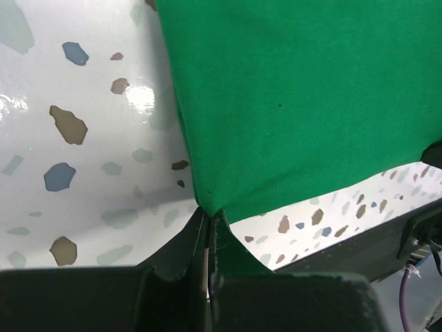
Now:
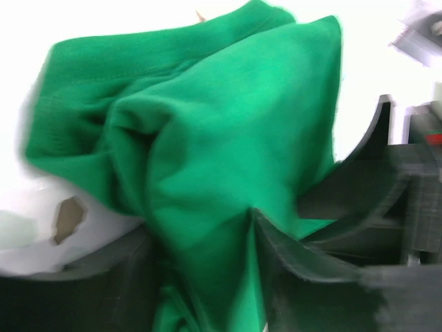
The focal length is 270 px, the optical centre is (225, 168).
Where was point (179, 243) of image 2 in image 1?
moved
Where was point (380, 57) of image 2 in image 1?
out of view
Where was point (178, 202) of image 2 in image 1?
moved
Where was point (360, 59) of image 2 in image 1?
out of view
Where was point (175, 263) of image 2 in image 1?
moved
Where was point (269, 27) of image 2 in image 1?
out of view
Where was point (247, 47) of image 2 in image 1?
out of view
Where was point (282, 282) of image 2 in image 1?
on the gripper
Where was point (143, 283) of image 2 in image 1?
on the gripper
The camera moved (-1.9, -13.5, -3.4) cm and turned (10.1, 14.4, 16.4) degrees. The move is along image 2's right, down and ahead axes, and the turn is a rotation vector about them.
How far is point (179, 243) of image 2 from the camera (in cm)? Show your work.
In image 1: it moved, so can't triangulate
Estimated depth ≈ 11.0 cm
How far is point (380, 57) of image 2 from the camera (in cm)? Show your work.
In image 1: out of view, so can't triangulate
Estimated depth ≈ 41.8 cm
